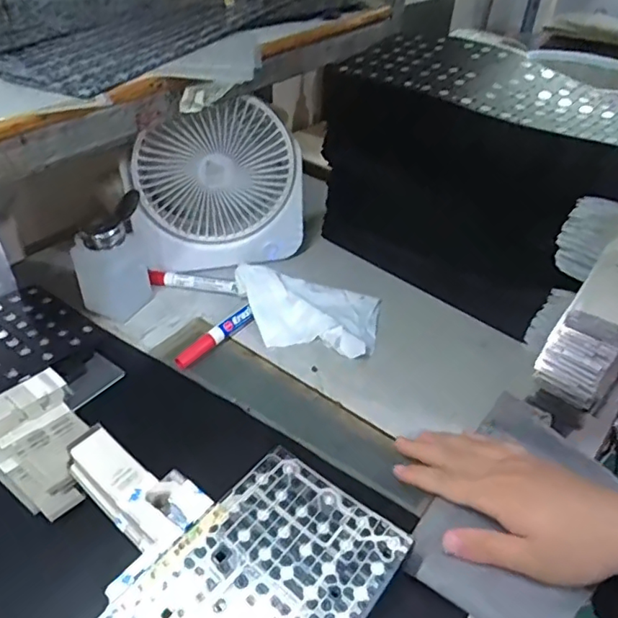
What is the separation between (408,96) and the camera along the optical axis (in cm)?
50.3

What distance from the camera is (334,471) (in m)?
0.440

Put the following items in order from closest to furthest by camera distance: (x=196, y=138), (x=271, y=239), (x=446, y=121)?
(x=446, y=121) < (x=196, y=138) < (x=271, y=239)

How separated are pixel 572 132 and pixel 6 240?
63.5 centimetres

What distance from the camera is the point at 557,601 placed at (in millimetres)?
348

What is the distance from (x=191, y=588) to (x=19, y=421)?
0.661 ft

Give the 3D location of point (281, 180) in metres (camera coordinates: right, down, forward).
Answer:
(-0.031, -0.142, 0.600)

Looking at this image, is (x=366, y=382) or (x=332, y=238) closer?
(x=366, y=382)

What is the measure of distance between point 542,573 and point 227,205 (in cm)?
44.9

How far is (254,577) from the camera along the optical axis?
13.61 inches

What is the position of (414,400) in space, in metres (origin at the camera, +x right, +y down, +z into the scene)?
(0.098, 0.085, 0.502)

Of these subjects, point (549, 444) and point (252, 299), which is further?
point (252, 299)

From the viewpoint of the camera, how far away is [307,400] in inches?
19.59

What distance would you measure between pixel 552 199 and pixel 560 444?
0.658 ft

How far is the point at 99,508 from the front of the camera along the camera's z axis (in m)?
0.393

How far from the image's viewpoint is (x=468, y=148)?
48.3cm

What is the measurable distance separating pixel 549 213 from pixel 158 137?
1.220 feet

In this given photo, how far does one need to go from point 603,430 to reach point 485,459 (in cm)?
15.7

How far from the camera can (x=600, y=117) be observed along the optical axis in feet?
1.506

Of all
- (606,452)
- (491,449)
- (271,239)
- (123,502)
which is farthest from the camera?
(606,452)

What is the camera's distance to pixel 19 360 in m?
0.483

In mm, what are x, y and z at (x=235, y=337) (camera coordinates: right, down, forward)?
(-75, 29, 555)

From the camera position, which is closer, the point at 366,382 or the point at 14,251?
the point at 366,382
